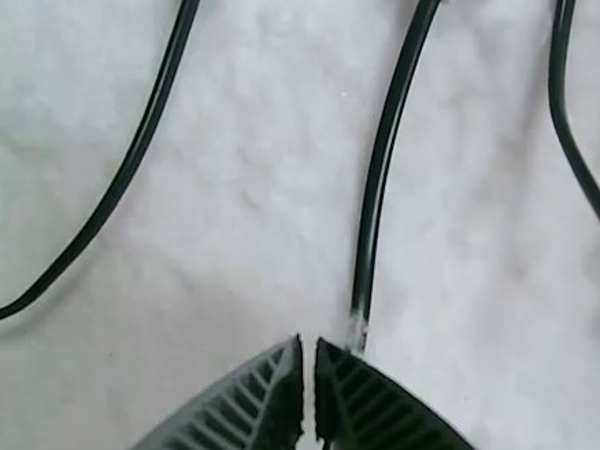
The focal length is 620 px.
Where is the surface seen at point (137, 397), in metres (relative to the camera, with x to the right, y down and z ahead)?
(-0.043, 0.046, 0.166)

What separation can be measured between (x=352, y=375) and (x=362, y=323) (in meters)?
0.038

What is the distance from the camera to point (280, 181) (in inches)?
6.32

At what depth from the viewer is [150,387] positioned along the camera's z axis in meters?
0.166

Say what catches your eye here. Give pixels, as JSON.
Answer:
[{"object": "black cord", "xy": [381, 162]}]

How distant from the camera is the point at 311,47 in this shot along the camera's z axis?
6.32 inches

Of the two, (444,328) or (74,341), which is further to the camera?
(74,341)

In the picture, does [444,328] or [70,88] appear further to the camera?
[70,88]

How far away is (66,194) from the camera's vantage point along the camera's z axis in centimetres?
17.3

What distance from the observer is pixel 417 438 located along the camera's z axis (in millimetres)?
97

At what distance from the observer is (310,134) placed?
159mm

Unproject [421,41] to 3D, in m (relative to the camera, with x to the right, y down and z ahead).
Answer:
(0.029, -0.044, 0.150)

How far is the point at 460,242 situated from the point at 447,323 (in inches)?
0.79

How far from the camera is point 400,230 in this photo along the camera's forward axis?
15.4 centimetres

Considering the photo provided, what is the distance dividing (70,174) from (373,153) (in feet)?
0.273

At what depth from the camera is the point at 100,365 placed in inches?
6.65

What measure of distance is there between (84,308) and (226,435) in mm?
89
